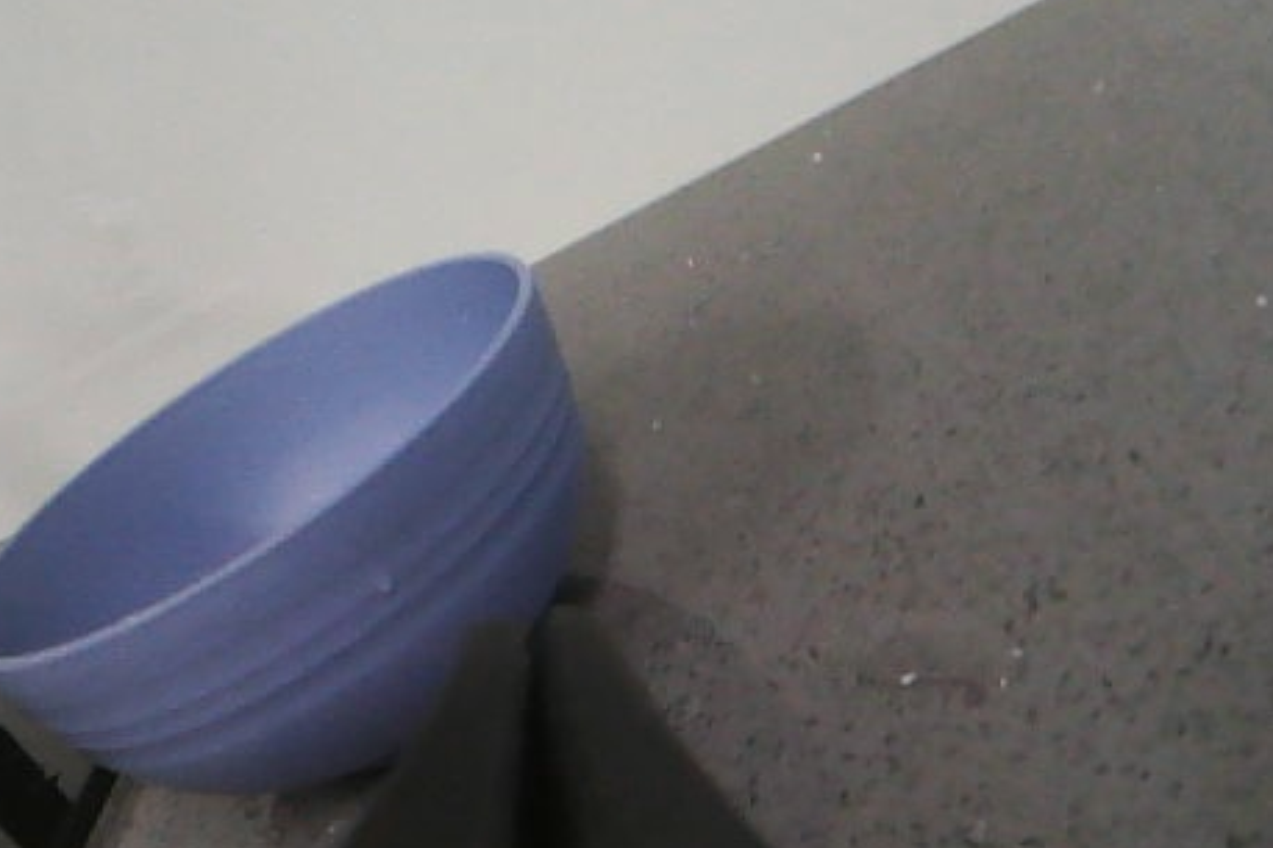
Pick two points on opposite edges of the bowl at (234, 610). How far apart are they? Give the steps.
True size ≈ 12.1 cm
Opposite edges: (75, 741), (559, 354)
Size in pixels = √((559 - 75)² + (741 - 354)²) = 620 px
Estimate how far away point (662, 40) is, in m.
0.542
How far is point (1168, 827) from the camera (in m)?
0.186
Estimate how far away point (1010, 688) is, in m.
0.224
